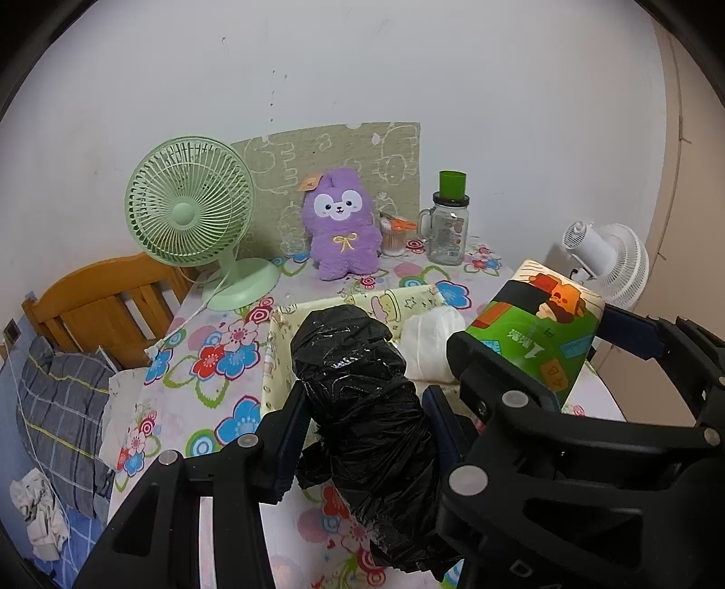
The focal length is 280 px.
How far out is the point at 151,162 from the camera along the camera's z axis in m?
0.258

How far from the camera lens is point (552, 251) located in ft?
2.377

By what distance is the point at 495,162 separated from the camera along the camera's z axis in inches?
21.38

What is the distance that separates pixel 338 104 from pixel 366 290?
1.261ft

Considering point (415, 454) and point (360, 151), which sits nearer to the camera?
point (415, 454)

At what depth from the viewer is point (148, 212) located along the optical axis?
0.980 feet

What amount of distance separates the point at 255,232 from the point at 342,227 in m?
0.232

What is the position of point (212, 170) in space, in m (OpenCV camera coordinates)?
(-0.212, -0.203, 0.305)

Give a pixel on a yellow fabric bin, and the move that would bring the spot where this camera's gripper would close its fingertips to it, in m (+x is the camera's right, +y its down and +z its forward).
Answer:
[272,363], offset (-0.088, 0.009, 0.123)

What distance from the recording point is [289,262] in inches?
23.60

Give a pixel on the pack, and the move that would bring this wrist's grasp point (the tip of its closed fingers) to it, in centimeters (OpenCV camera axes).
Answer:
(539, 331), offset (7.2, -2.9, -3.2)

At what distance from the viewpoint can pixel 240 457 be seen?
0.207 ft

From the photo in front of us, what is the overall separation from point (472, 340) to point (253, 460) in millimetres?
81

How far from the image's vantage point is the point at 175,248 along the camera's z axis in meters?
0.348

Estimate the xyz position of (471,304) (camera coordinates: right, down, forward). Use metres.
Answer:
(0.179, -0.021, 0.450)

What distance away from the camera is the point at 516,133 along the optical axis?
1.619 ft

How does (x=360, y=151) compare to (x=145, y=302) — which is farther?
(x=145, y=302)

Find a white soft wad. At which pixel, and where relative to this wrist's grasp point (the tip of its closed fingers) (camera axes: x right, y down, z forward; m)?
(431, 345), offset (0.062, -0.009, 0.125)

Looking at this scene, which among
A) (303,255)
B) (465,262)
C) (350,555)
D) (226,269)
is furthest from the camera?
(303,255)

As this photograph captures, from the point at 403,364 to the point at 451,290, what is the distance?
404 mm
